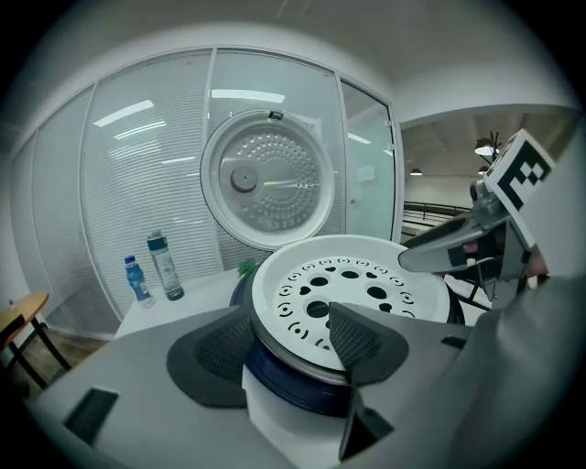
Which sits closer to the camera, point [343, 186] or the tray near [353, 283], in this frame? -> the tray near [353, 283]
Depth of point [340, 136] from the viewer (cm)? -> 102 cm
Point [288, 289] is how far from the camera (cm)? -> 15 cm
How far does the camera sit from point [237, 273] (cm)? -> 61 cm
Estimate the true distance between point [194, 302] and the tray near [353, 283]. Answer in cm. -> 52 cm
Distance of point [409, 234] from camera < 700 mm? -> nope
